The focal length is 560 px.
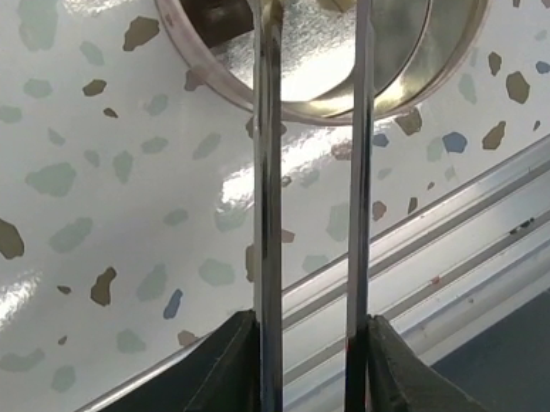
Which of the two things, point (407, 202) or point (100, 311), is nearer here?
point (100, 311)

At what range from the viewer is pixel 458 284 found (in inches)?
12.42

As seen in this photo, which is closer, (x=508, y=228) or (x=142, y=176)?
(x=142, y=176)

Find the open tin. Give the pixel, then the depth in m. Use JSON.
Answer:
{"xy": [466, 31], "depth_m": 0.231}

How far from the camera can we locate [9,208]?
0.258m

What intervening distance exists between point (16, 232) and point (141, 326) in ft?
0.233

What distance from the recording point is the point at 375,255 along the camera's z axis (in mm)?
301

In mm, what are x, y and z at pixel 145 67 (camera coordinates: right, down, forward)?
(-57, -62, 261)

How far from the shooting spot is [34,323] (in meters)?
0.269

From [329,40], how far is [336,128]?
0.044 metres

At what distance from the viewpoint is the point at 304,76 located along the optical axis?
269 mm

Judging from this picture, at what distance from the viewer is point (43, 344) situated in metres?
0.272

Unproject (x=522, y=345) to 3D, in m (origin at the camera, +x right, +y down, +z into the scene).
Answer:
(0.157, 0.089, 0.332)

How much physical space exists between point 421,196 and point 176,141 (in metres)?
0.134

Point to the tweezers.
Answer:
(267, 172)

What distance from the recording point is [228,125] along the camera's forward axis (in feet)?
0.896

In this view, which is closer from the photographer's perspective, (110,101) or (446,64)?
(446,64)

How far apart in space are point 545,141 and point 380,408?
27.1 centimetres

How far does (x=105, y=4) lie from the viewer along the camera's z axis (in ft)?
0.828
